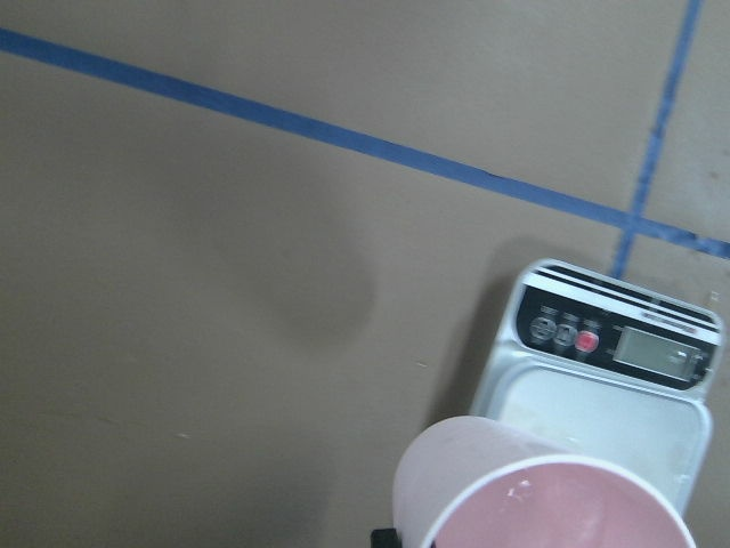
The estimated depth of the point at (568, 440) from the camera is 29.1 cm.
In camera coordinates, the point at (98, 521) has a depth of 27.3 cm.
Seen from the camera, the point at (272, 296) lies at a depth of 28.0 cm.
In this image, the depth of the point at (253, 143) is roughly 26.9 cm.
The estimated distance from the point at (575, 506) to the point at (272, 296) is 17.0 cm.
Seen from the camera, the point at (240, 66) lies at a depth of 26.4 cm.
